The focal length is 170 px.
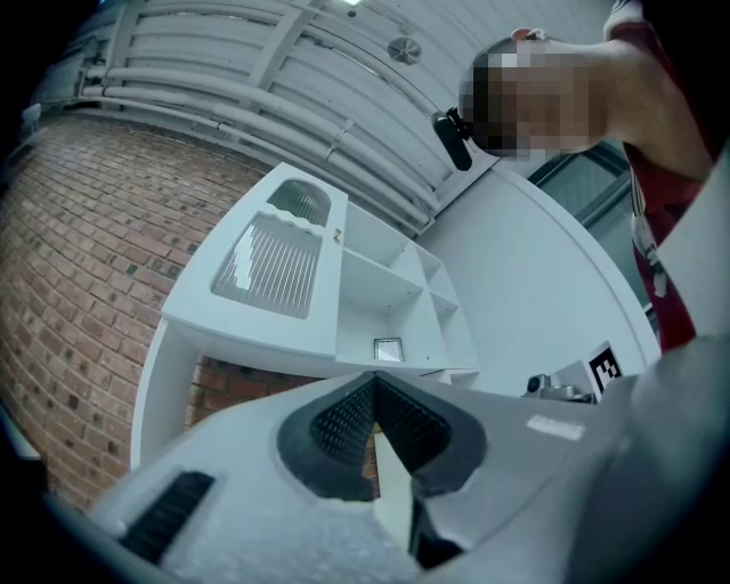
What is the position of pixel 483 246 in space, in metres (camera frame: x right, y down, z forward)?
(0.860, -0.323, 1.130)

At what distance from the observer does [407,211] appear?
135.8 cm

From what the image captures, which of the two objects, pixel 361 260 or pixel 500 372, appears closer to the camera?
pixel 361 260

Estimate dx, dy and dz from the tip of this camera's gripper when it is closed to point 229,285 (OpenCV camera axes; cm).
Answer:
(-24.8, -6.1, 14.2)

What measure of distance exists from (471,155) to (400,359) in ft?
6.215

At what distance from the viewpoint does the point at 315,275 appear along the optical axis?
1.205 feet

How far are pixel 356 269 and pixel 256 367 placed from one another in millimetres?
440

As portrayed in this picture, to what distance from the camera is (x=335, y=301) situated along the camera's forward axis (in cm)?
36.1

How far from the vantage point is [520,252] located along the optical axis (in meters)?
0.875

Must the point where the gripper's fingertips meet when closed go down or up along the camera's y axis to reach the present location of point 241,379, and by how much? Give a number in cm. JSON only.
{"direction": "down", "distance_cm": 21.0}

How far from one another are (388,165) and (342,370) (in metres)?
1.286

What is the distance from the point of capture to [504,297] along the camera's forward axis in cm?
89.4

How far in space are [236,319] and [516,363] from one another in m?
1.155

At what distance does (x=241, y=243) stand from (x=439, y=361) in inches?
25.64

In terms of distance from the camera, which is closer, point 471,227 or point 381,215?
point 471,227

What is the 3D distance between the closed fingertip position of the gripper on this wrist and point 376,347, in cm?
59.4

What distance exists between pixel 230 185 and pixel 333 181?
0.706 metres

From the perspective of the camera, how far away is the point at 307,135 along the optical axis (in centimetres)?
90.8

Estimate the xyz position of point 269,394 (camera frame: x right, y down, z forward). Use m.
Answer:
(-0.299, 0.318, 0.435)

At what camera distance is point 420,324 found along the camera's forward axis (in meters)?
0.657

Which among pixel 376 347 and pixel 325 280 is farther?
pixel 376 347

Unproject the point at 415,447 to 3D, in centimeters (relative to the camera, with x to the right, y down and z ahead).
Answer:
(2.4, 8.0, 6.7)

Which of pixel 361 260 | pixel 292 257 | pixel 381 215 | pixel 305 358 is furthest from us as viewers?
pixel 381 215

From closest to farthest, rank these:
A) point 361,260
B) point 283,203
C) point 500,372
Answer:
point 283,203
point 361,260
point 500,372

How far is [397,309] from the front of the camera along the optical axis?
770mm

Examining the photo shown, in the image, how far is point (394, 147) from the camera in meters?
1.259

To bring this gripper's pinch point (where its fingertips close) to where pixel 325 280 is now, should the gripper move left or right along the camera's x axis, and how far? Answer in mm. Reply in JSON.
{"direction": "left", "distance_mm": 102}
